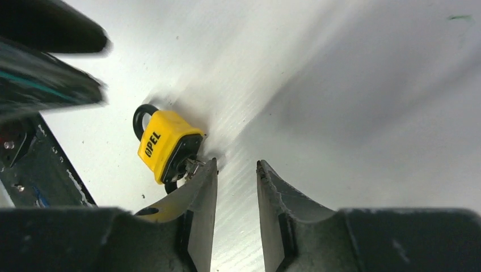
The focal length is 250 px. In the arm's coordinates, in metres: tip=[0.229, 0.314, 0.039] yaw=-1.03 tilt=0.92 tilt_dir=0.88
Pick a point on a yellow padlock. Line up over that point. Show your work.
Yellow padlock: pixel (171, 139)
Where the gripper would land: (254, 158)
Offset right in the picture: about -0.052 m
Offset up in the picture: about 0.015 m
Picture right, in the arm's axes = (cos(yaw), sin(yaw)) = (cos(-1.03), sin(-1.03)) = (0.515, -0.857)
Picture up, in the arm's axes = (-sin(yaw), cos(yaw)) = (0.857, 0.515)
Move = offset right * picture right + offset up * picture up = -0.052 * (0.515, -0.857) + 0.015 * (0.857, 0.515) = (-0.014, 0.052) m
New position = tip + move = (0.229, 0.314) + (-0.014, 0.052) = (0.215, 0.366) m
Distance to move = sqrt((-0.014)^2 + 0.052^2) = 0.054 m
Lined up already (within 0.02 m)? 0.054 >= 0.02, so no
